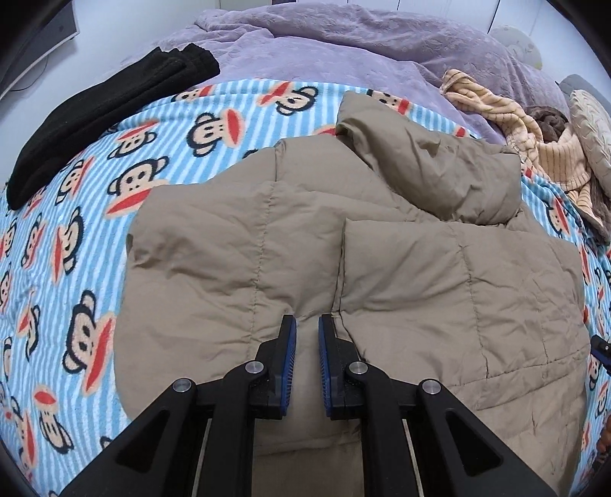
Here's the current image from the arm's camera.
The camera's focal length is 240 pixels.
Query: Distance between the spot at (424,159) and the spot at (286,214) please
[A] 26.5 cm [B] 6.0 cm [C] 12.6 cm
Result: C
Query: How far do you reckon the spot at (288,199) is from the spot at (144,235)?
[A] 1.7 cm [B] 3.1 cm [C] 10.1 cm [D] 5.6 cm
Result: C
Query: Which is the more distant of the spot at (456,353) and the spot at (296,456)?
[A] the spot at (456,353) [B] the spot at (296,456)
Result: A
